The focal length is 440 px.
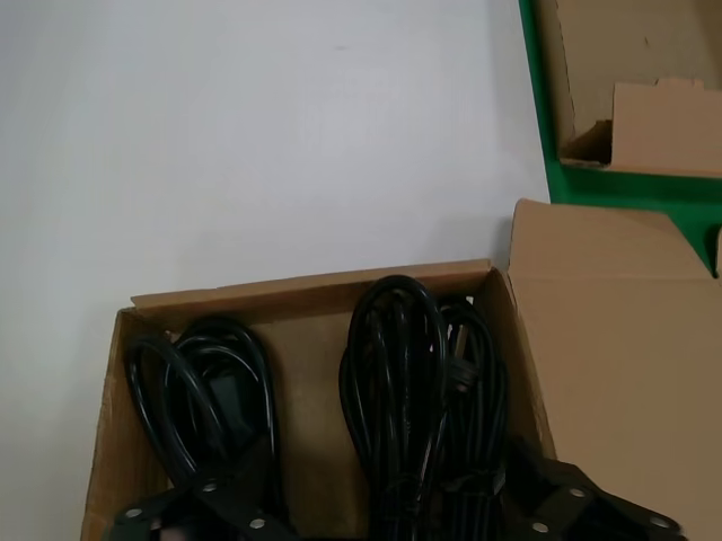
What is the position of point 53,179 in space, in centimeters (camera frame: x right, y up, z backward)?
(-19.5, 5.9, -27.5)

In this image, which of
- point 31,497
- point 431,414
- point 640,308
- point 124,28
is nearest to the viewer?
point 431,414

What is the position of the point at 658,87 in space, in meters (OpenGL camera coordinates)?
(0.174, 0.110, -0.258)

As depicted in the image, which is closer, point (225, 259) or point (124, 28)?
point (225, 259)

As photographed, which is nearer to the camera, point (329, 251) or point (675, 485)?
point (675, 485)

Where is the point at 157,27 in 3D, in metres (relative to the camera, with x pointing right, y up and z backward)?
(-0.151, 0.180, -0.320)

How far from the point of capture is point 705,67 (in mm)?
350

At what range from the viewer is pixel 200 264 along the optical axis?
0.871 ft

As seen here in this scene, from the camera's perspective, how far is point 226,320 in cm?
21.5

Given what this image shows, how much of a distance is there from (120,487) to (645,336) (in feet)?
0.901

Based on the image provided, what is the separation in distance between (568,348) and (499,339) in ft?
0.108

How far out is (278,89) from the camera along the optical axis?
0.311m

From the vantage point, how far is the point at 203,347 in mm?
203

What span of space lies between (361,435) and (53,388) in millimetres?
171

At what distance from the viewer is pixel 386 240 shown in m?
0.279

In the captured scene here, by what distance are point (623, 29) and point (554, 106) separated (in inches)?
4.75

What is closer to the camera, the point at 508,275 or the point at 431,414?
the point at 431,414

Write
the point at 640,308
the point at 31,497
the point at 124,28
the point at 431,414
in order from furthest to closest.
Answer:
the point at 124,28
the point at 640,308
the point at 31,497
the point at 431,414

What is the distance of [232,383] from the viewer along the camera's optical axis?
0.192 metres

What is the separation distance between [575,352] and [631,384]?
0.037 metres

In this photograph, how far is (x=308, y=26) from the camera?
33.3 cm

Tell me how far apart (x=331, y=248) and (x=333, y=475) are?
0.422 feet

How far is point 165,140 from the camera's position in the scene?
291 mm
